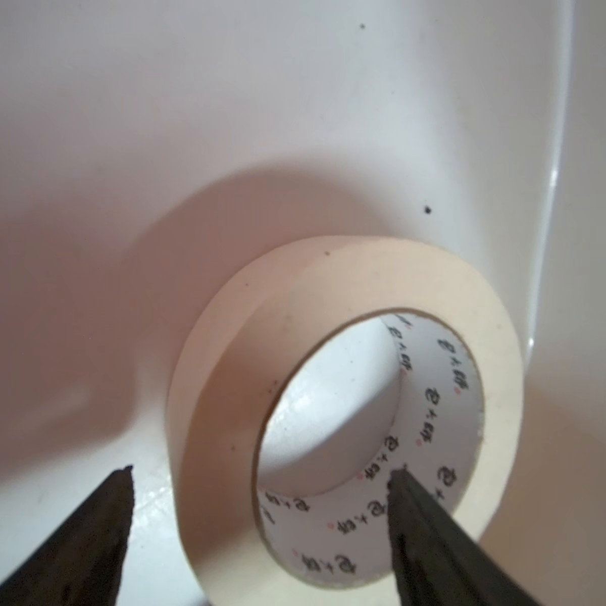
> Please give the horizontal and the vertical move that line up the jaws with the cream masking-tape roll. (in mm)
right 71 millimeters / up 4 millimeters
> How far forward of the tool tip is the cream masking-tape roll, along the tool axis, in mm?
23 millimeters
